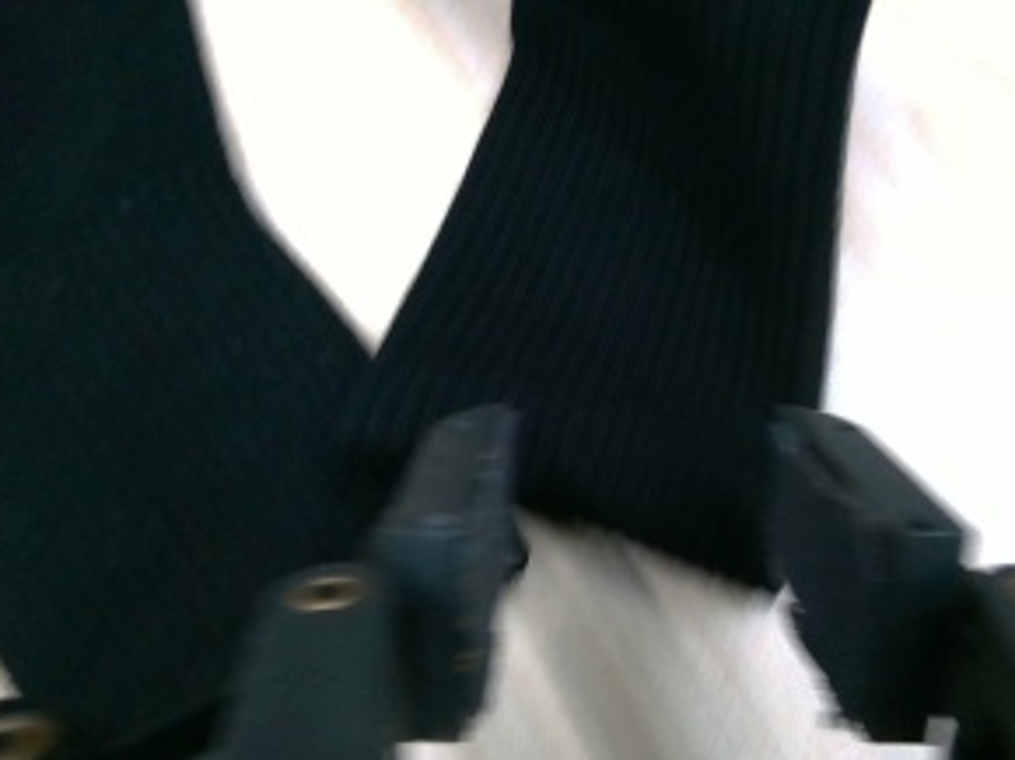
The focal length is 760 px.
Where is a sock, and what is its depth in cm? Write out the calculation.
Pixel: (617, 306)
Endpoints: (454, 211), (829, 298)
Apparent size = √((829 - 454)² + (298 - 211)²) = 385 px
Actual size ≈ 6.9 cm
Depth = focal length × actual size / apparent size = 760 × 6.9 / 385 = 13.6 cm
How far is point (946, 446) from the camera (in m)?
0.138
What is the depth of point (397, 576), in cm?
7.1
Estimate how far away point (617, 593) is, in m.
0.128
